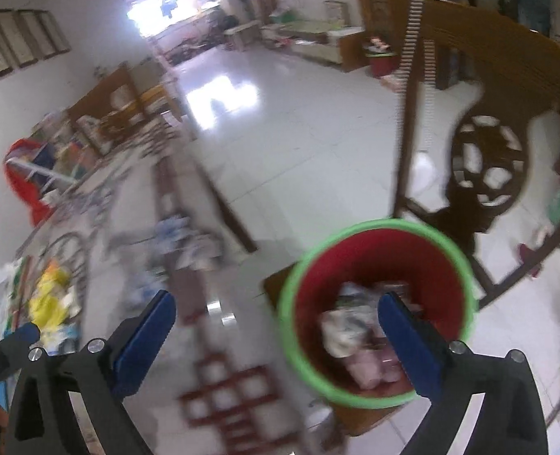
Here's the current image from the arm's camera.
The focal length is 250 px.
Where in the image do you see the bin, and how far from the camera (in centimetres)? (x=374, y=259), 37.8 cm
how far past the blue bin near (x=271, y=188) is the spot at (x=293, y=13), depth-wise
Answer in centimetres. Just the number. No blue bin in this image
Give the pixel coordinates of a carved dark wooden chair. (x=489, y=161)
